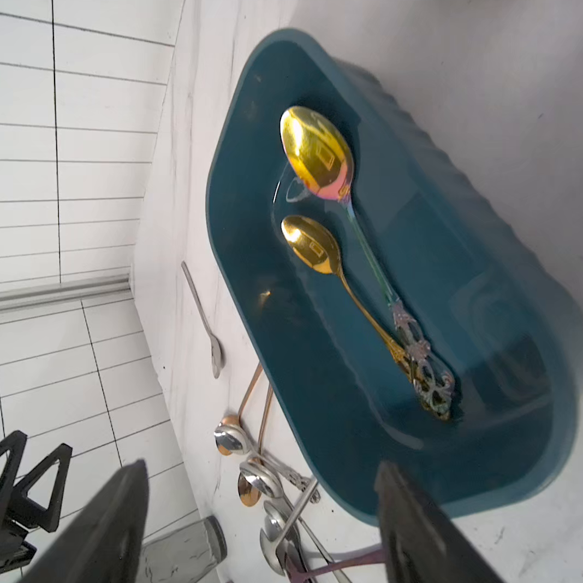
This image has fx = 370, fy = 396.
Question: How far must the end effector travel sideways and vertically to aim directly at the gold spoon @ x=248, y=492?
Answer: 0.016 meters to the left, 0.303 meters down

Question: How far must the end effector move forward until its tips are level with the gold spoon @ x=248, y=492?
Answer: ~0.207 meters

